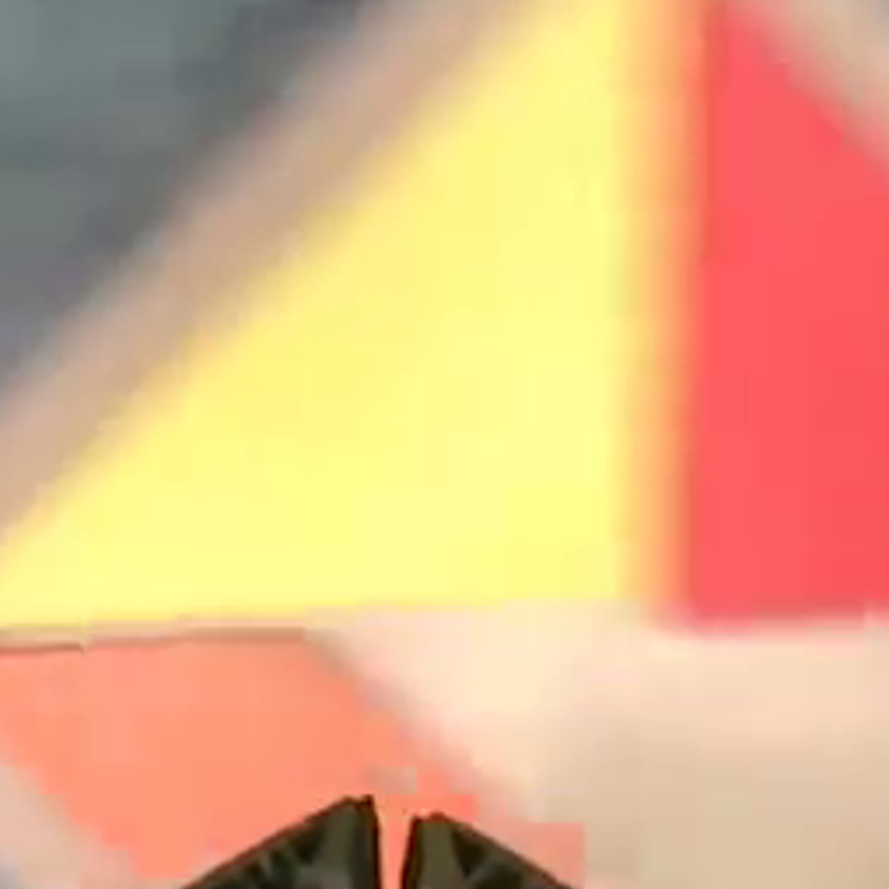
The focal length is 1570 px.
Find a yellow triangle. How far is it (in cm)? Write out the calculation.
Position in the image: (407, 432)
Endpoints: (282, 260), (633, 597)
Size in pixels = √((633 - 282)² + (597 - 260)²) = 487 px
Real size ≈ 4.8 cm
Depth = focal length · real size / size in pixels = 1570 · 4.8 / 487 = 15.5 cm
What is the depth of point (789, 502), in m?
0.16
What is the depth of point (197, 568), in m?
0.16
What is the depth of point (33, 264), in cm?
15.9
